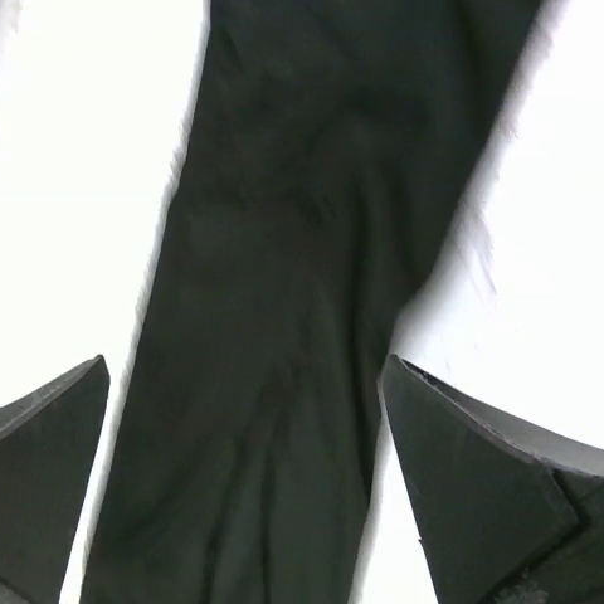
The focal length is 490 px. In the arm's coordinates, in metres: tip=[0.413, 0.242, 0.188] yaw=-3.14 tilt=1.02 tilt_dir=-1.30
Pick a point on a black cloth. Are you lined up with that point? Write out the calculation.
Black cloth: at (346, 113)
Spot straight below the gripper: (353, 360)
Gap right in the picture: about 0.002 m
Gap up in the picture: about 0.152 m
Picture right, in the arm's axes = (cos(yaw), sin(yaw)) = (cos(-3.14), sin(-3.14)) = (-1.000, -0.002)
Picture up, in the arm's axes = (-sin(yaw), cos(yaw)) = (0.002, -1.000)
Move = gap right * picture right + gap up * picture up = 0.002 * (-1.000, -0.002) + 0.152 * (0.002, -1.000) = (-0.002, -0.152) m
Goal = tip + move = (0.413, 0.242) + (-0.002, -0.152) = (0.411, 0.090) m
Length of the move = sqrt((-0.002)^2 + (-0.152)^2) = 0.152 m
Lined up (within 0.02 m)? 0.152 >= 0.02, so no
